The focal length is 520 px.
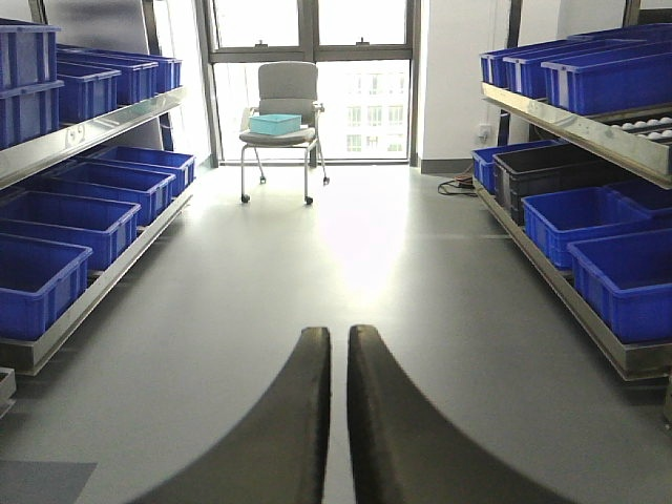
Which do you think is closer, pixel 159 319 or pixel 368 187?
pixel 159 319

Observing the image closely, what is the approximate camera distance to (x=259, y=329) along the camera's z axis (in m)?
1.936

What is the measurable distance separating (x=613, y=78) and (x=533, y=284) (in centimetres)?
92.9

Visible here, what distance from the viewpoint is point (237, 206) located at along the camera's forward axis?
3267 millimetres

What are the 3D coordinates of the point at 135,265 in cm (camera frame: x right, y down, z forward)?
(-94.9, 14.1, 249.8)

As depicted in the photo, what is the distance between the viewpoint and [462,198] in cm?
329.2

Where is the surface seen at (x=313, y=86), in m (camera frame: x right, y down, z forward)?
(-0.142, -1.026, 3.568)

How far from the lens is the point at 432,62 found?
3594 mm

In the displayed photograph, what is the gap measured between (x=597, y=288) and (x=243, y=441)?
164.0cm

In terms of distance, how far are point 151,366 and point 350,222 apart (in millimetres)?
1517

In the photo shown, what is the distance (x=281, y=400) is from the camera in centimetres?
8.3

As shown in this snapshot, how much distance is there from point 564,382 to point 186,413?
1142mm

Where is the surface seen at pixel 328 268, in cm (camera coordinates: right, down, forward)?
(-2.8, 15.2, 241.6)

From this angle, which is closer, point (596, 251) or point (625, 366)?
point (625, 366)

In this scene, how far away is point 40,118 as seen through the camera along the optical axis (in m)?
1.491

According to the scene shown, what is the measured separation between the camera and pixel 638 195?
199.7 cm

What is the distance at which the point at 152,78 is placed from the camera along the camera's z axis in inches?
94.51

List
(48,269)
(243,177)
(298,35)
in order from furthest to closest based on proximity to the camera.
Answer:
1. (298,35)
2. (243,177)
3. (48,269)

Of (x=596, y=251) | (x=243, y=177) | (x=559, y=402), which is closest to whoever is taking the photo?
(x=559, y=402)

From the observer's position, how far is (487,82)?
9.052ft

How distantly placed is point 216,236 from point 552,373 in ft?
5.965

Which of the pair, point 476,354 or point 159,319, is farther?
point 159,319

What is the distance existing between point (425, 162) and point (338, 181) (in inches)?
26.55
